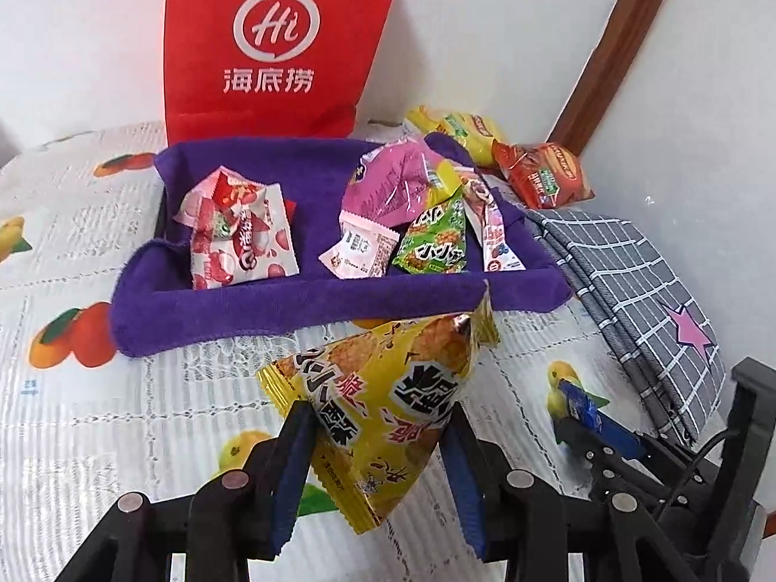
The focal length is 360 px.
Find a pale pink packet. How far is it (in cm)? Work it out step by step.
Position in the image: (364, 251)
Edges: (338, 241), (387, 264)
Apparent size = √((387 − 338)² + (264 − 241)²) = 54 px
Real size ≈ 4.1 cm
Depth = focal length × real size ÷ apparent size = 360 × 4.1 ÷ 54 = 27.3 cm
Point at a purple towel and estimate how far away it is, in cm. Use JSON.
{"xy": [158, 312], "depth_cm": 18.5}
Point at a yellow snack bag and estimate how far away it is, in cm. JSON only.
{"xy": [475, 131], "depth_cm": 45.6}
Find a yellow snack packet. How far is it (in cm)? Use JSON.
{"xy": [380, 389], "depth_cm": 9.4}
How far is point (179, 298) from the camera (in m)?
0.189
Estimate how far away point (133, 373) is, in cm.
18.6
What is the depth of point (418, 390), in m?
0.091
